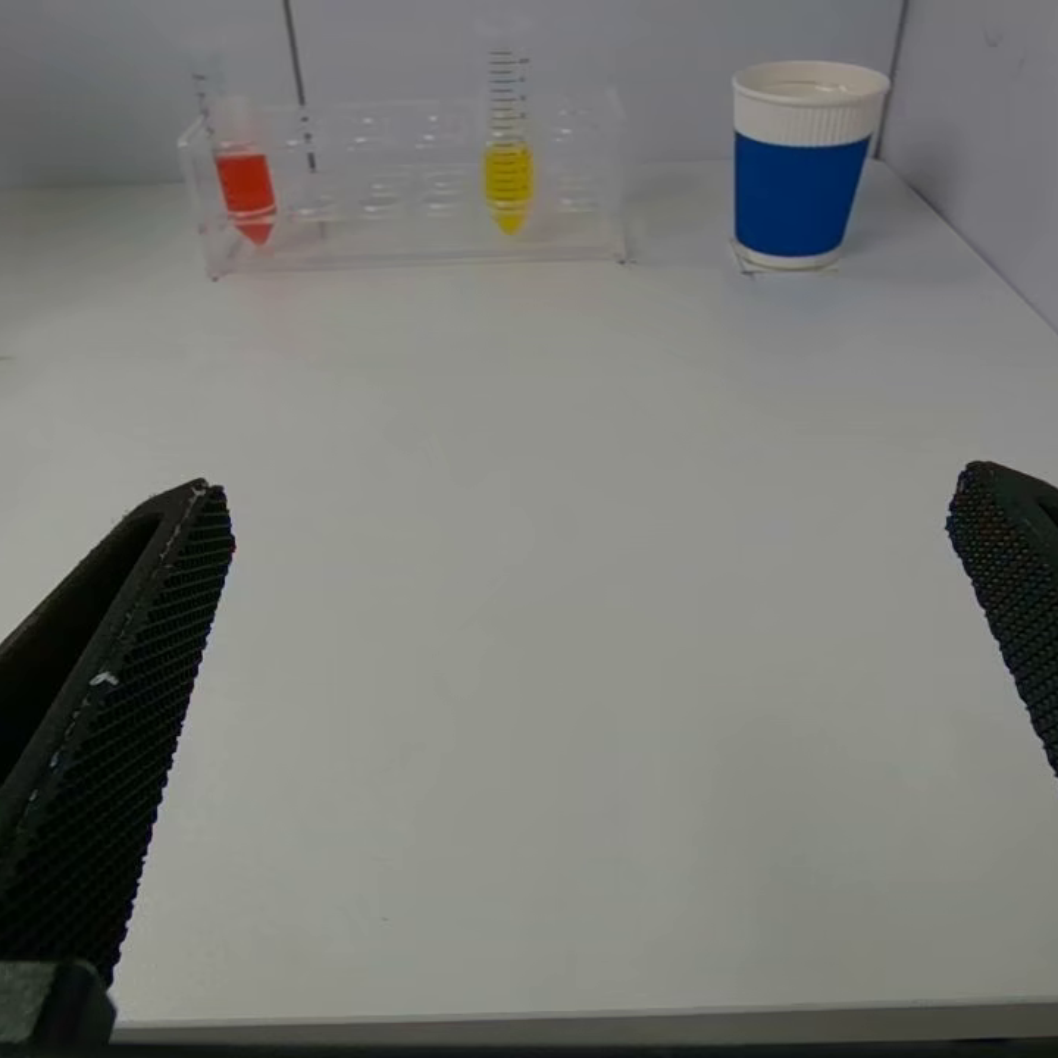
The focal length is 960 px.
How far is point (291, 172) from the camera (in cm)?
54.4
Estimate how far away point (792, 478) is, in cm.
36.7
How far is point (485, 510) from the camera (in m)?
0.36
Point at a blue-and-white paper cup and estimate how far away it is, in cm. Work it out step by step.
Pixel: (807, 105)
Edges: (811, 62), (811, 268)
Apparent size = 268 - 62 = 206 px
Real size: about 10.7 cm
Distance from the camera = focal length * real size / apparent size = 960 * 10.7 / 206 = 49.9 cm
